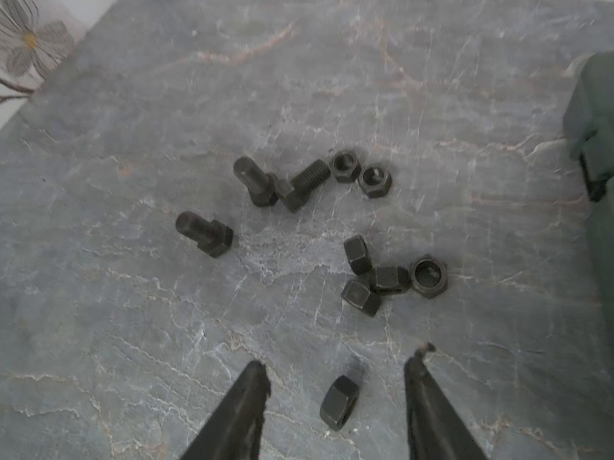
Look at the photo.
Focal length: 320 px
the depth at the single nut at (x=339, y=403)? Looks like 16.1 centimetres.
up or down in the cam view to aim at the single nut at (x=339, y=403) Shift down, then it points at the single nut at (x=339, y=403).
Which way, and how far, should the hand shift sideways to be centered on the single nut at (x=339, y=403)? 0.6 centimetres to the right.
